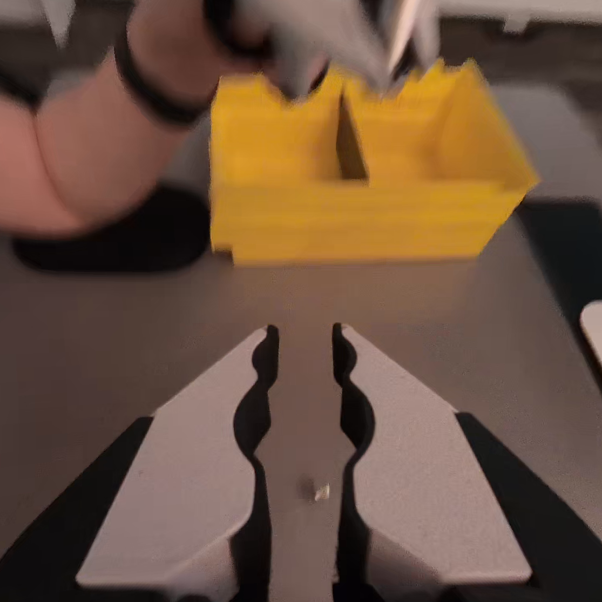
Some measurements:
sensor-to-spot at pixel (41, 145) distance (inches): 14.8
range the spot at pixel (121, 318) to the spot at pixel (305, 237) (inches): 7.4
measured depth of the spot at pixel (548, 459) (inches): 13.4
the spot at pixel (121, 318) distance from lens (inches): 16.1
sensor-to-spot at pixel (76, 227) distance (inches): 16.6
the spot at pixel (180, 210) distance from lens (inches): 18.9
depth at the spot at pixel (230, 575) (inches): 2.6
